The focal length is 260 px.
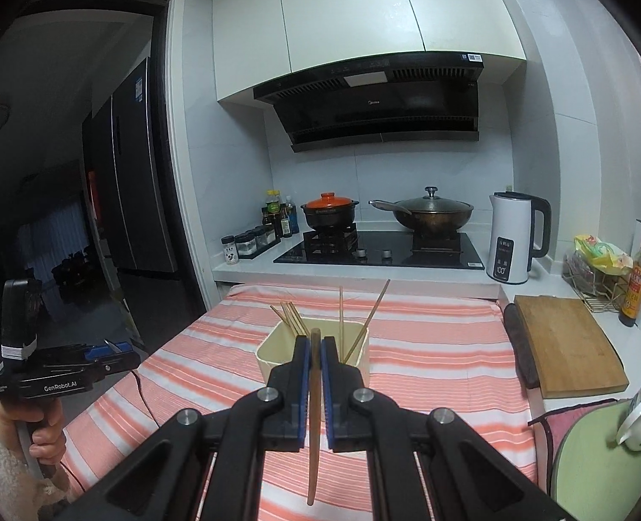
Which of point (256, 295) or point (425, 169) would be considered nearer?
point (256, 295)

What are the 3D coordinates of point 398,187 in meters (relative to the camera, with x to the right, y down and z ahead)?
(0.373, -0.352, 1.178)

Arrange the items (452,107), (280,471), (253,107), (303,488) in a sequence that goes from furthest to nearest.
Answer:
(253,107), (452,107), (280,471), (303,488)

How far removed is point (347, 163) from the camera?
1.227 meters

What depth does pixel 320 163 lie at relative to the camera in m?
1.277

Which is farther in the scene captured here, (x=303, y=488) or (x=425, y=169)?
(x=425, y=169)

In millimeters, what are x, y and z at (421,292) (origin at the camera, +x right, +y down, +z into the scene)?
(286, 87, 694)

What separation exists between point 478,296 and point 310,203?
2.396 feet

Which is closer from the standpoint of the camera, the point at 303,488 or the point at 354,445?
the point at 354,445

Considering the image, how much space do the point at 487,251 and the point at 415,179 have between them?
1.616ft

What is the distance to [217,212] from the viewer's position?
3.367 ft

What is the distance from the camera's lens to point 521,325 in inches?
16.12

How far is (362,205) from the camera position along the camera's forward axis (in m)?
1.280

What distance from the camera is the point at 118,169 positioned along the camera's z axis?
1003 millimetres

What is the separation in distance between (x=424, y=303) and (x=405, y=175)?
0.716 m

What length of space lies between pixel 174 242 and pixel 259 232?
14.82 inches

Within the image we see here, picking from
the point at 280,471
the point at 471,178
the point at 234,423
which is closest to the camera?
the point at 234,423

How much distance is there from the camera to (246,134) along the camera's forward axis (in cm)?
116.2

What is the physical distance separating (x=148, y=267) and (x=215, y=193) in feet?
1.835

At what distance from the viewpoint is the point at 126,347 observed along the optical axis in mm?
219

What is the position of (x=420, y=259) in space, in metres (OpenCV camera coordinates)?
(0.332, -0.004, 0.826)

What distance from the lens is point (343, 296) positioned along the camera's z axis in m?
0.738

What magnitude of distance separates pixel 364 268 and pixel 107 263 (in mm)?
2699
